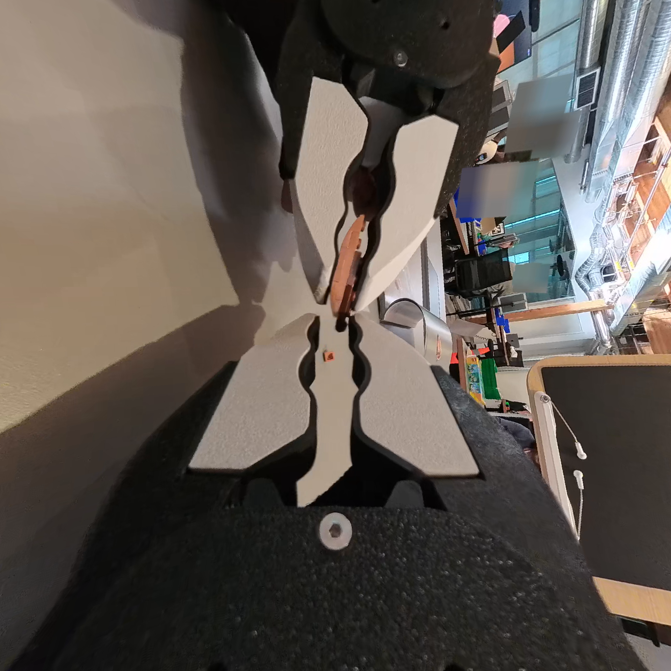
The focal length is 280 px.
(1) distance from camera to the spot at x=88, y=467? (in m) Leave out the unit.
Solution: 0.100
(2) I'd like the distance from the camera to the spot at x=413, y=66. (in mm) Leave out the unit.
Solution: 115
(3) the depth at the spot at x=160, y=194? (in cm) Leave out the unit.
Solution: 13.5
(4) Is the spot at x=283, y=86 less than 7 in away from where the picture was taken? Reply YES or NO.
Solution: YES.
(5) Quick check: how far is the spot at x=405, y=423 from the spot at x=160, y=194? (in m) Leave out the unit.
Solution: 0.150
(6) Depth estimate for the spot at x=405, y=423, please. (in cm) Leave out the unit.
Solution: 7.5
